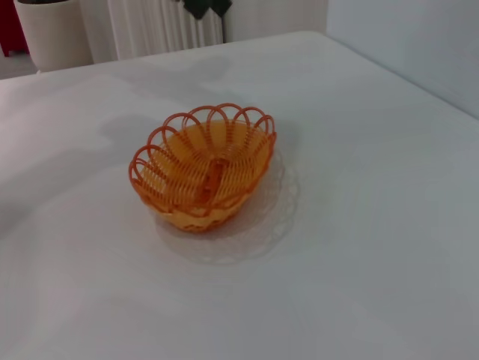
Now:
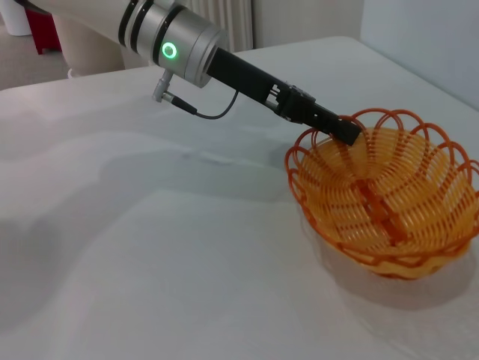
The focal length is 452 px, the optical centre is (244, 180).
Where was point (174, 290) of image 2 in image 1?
[150, 266]
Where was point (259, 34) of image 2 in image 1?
[229, 30]
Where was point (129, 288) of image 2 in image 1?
[107, 266]
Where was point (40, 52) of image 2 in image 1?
[6, 55]
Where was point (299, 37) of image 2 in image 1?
[267, 33]
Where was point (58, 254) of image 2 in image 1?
[34, 238]
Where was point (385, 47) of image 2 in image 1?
[349, 38]
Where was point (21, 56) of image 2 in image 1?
out of view
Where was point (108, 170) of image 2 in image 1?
[81, 159]
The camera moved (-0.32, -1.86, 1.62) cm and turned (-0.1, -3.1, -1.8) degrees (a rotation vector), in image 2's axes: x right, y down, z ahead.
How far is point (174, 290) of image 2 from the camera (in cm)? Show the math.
Match in image 1: (150, 266)
Lens distortion: small
Without the rotation = (150, 266) rotated by (0.1, 3.1, 1.8) degrees = (173, 262)
Parallax in y = 262 − 290 = -28 px
Pixels from centre = 262 − 180 = 82 px
Depth = (focal length × move down − pixels from centre × move ahead) / parallax = (452 × (-1.86) − 82 × 1.62) / (-28) = (-840.72 − 132.84) / (-28) = -973.56 / (-28) = 34.8 cm
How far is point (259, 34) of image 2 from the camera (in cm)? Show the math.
Match in image 1: (229, 30)
Lens distortion: small
Without the rotation = (229, 30) rotated by (0.1, 3.1, 1.8) degrees = (258, 29)
Parallax in y = 29 − 34 = -5 px, too small to triangulate
Estimated depth ≈ 160.1 cm
